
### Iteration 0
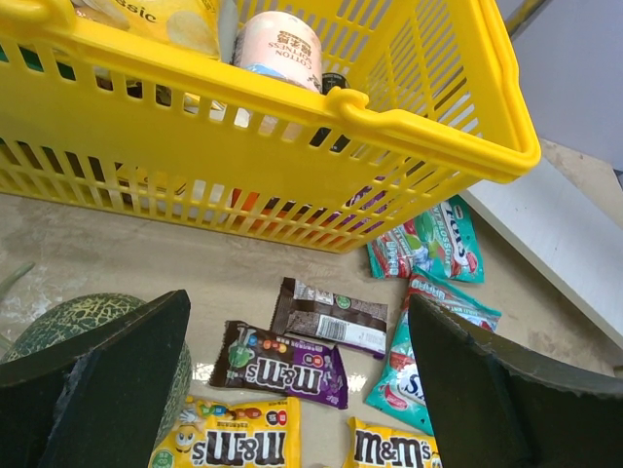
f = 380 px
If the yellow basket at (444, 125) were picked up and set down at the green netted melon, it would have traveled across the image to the left.
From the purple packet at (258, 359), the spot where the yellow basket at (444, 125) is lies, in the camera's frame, 13 centimeters to the right, 18 centimeters up and 12 centimeters back.
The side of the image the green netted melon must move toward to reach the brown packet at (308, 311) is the right.
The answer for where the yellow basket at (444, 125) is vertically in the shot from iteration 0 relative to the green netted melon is up.

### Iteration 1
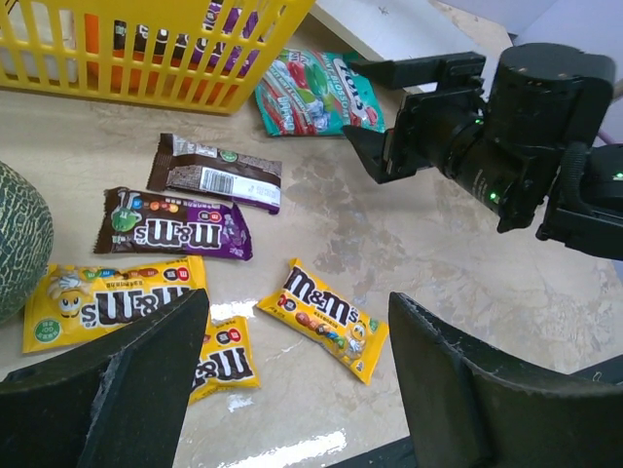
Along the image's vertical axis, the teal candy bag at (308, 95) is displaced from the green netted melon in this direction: up.
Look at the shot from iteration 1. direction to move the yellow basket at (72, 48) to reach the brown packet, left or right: right
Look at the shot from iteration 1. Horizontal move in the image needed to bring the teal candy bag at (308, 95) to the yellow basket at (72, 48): left.
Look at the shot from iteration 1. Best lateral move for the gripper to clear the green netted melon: right.
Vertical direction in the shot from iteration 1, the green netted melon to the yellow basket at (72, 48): up.
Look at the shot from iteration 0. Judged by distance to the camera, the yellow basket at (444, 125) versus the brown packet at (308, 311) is closer.
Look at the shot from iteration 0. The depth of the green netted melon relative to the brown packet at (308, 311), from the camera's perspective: closer.
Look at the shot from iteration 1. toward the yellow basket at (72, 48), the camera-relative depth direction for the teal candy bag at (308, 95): closer
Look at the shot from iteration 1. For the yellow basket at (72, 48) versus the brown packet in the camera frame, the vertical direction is up.
